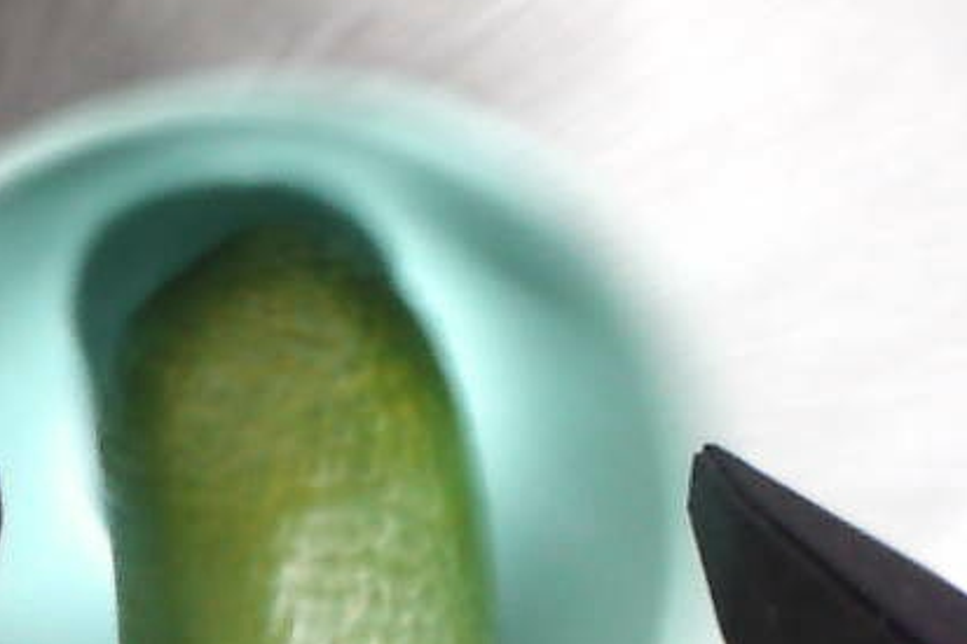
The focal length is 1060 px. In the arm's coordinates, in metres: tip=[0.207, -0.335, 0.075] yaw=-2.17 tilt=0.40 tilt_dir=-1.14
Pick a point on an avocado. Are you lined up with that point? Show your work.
Avocado: at (298, 518)
Spot straight below the gripper: (325, 442)
Offset right in the picture: about -0.004 m
Offset up in the picture: about -0.010 m
Picture right, in the arm's axes = (cos(yaw), sin(yaw)) = (cos(-2.17), sin(-2.17)) = (-0.564, -0.826)
Picture up, in the arm's axes = (-sin(yaw), cos(yaw)) = (0.826, -0.564)
Move = offset right * picture right + offset up * picture up = -0.004 * (-0.564, -0.826) + (-0.010) * (0.826, -0.564) = (-0.006, 0.009) m
Goal = tip + move = (0.207, -0.335) + (-0.006, 0.009) = (0.201, -0.326) m
Distance to move = sqrt((-0.006)^2 + 0.009^2) = 0.011 m
Lined up (within 0.02 m)? 0.011 < 0.02, so yes
